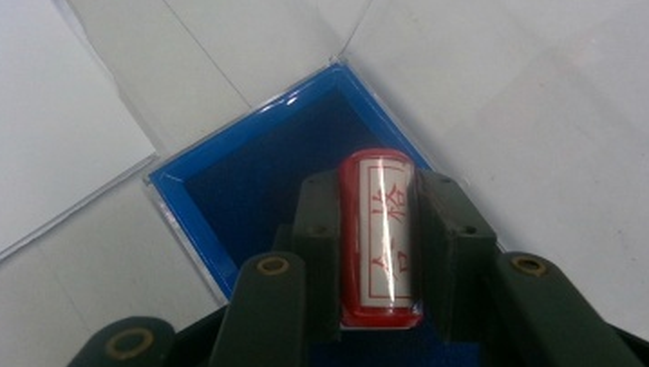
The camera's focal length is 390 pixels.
- What's the camera's distance to the spot at pixel <489, 114>? Give it in cm. No need to be exact.
- 17 centimeters
- Could you estimate how far the spot at pixel <241, 129> is from the camera? Give it in cm. No need to be exact.
- 14 centimeters
- Depth check: which is nearer the camera, the spot at pixel <123, 272> or the small red stamp at <380, 237>?
- the small red stamp at <380, 237>
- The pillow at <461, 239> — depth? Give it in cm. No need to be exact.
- This photo doesn't show any pillow.
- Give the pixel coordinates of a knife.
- The camera can't see the knife from here.
